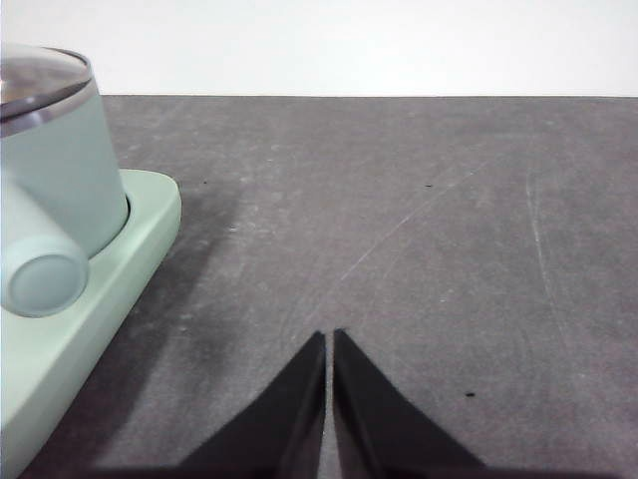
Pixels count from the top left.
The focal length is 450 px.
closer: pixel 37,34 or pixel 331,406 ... pixel 331,406
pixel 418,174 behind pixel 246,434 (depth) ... 15.6 inches
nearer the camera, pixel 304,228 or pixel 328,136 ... pixel 304,228
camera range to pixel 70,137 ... 9.1 inches
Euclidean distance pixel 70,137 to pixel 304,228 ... 7.7 inches
